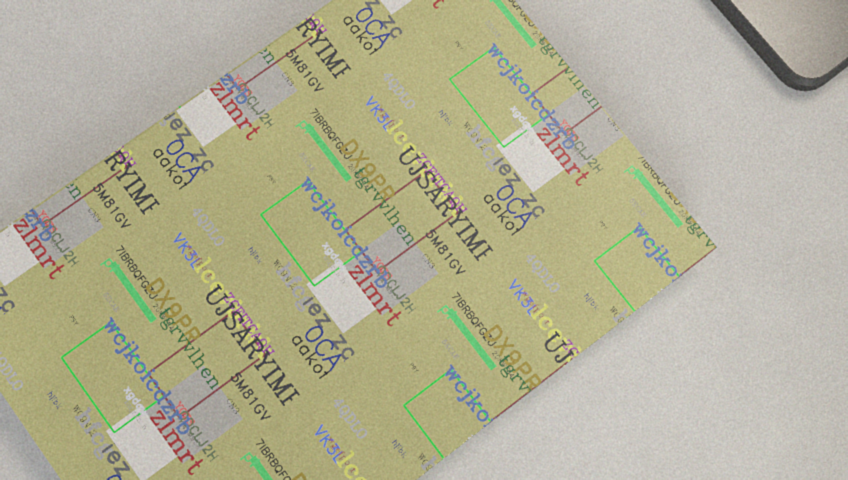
How far away from the viewer does pixel x=582, y=172 sit in m? Format: JSON
Answer:
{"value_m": 0.375}
What depth would a depth sensor at the camera report for pixel x=26, y=404 in m? Format: JSON
Answer:
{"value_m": 0.358}
How far off is pixel x=213, y=368 from whoever took this picture in m? Format: JSON
Answer:
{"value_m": 0.361}
Work out how far pixel x=582, y=172 is from pixel x=634, y=225. Give it in m. Format: JSON
Answer:
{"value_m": 0.022}
Under 0.2 m from the camera, pixel x=634, y=225? Format: JSON
Answer:
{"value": false}
Depth reading at pixel x=255, y=410 in m? Format: JSON
Answer:
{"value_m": 0.358}
